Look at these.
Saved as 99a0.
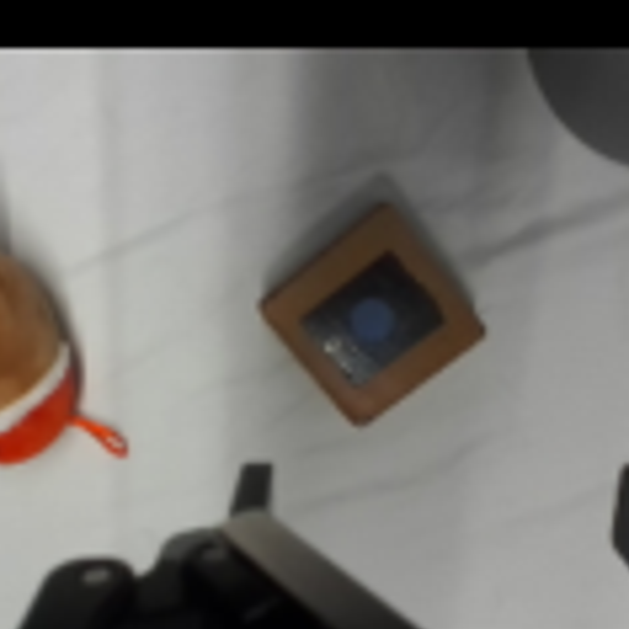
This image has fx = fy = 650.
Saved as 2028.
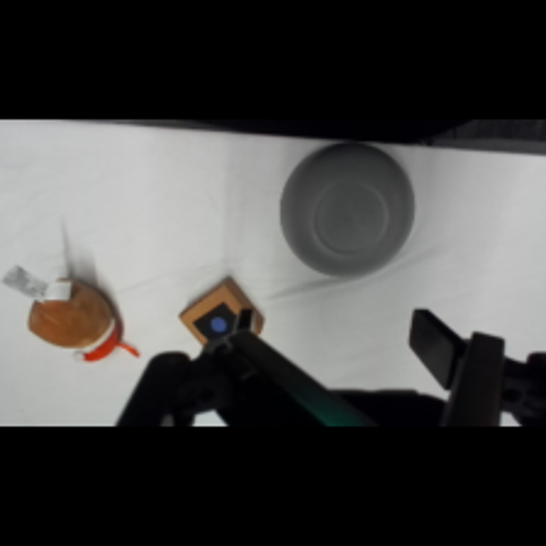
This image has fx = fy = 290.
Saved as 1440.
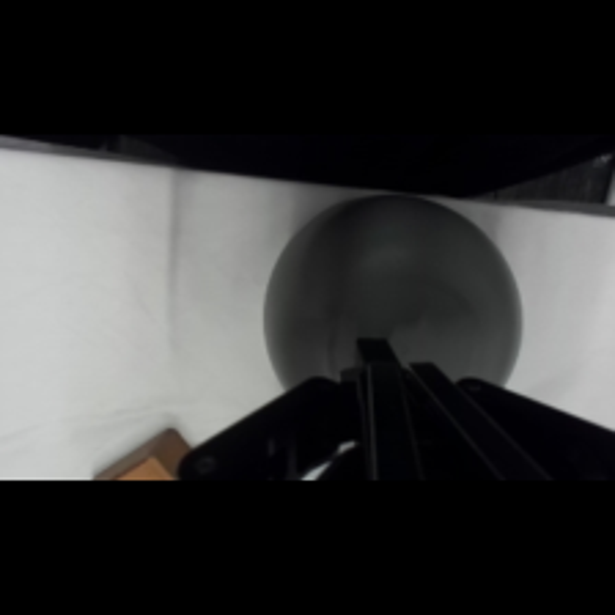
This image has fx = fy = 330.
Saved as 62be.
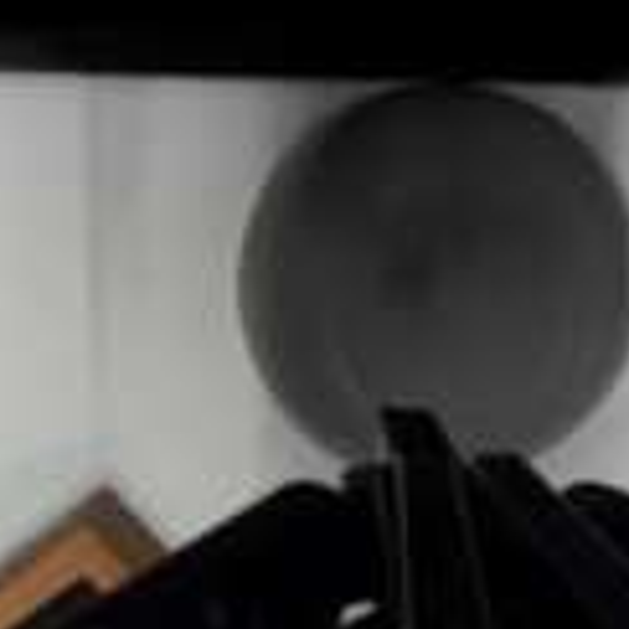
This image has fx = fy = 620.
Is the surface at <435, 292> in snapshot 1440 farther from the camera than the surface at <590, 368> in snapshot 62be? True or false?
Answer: False.
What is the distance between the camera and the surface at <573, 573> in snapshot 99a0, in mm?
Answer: 398 mm.
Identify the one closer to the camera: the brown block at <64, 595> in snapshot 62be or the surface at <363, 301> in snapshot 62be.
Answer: The surface at <363, 301> in snapshot 62be.
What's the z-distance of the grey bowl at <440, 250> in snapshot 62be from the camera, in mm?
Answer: 228 mm.
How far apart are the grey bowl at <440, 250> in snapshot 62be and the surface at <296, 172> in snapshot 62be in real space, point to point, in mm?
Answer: 62 mm.
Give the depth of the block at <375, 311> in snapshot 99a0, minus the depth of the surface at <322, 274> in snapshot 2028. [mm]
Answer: -77 mm.
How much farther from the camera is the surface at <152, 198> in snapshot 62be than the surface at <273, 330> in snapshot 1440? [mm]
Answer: 80 mm.
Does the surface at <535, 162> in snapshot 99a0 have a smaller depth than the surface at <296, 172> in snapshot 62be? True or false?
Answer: False.
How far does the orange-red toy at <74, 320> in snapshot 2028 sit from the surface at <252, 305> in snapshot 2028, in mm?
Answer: 240 mm.
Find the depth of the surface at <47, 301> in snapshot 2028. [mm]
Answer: 384 mm.
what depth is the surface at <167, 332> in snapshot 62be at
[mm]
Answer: 290 mm.
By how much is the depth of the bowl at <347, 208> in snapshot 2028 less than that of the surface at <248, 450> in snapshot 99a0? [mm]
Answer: 51 mm.
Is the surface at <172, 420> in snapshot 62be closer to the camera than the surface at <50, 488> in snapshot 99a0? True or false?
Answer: True.
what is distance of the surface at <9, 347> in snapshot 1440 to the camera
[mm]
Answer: 251 mm.
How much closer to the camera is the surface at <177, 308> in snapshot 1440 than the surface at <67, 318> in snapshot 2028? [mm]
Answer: 150 mm.
